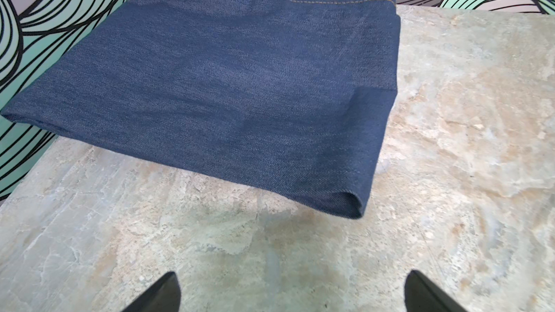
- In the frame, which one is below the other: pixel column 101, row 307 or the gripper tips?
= pixel column 101, row 307
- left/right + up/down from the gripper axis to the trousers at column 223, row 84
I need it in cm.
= 6.6 left, 3.5 up
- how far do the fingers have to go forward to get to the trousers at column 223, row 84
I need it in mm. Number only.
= 162
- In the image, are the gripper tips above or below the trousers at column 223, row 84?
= below
